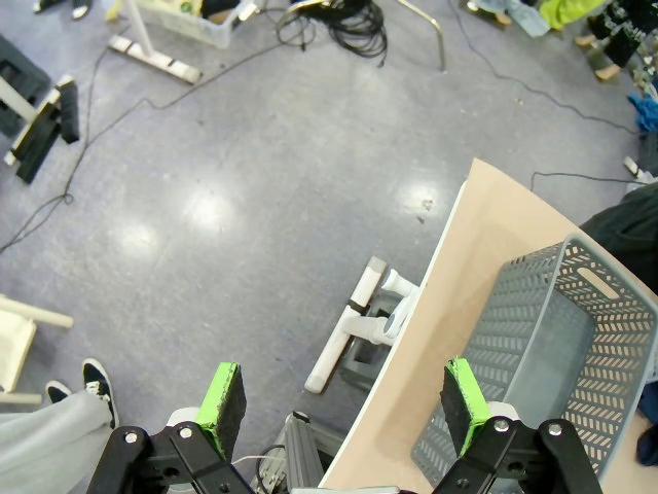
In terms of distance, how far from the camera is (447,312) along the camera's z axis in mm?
422

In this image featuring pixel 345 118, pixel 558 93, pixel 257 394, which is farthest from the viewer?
pixel 558 93

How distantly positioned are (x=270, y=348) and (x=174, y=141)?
83.4cm

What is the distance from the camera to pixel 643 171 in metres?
1.581

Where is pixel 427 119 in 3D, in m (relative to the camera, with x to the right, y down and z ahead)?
(0.394, -0.535, 1.418)

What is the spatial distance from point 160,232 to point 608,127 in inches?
90.80

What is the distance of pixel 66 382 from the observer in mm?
1098

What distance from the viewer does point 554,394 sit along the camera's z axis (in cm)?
42.7

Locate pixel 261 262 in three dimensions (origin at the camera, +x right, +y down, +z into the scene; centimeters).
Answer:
(-23.4, 3.9, 125.5)

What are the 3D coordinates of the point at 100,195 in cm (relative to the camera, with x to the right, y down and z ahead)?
(-86.8, -21.3, 121.0)

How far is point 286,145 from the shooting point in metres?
1.322

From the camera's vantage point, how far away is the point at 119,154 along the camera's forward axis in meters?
1.240

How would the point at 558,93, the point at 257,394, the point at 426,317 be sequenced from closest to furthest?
1. the point at 426,317
2. the point at 257,394
3. the point at 558,93

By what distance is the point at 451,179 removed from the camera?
1.395m

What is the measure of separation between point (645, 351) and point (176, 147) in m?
1.442

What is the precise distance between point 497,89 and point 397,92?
1.710 ft

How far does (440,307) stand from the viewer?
422 millimetres

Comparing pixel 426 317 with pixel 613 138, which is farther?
pixel 613 138

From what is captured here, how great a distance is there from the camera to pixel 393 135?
4.544 feet

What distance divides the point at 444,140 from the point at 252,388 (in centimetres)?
119.0

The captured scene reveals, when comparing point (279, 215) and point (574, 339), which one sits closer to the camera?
point (574, 339)

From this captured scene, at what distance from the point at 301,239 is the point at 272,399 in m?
0.564

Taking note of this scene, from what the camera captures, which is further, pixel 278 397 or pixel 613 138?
pixel 613 138
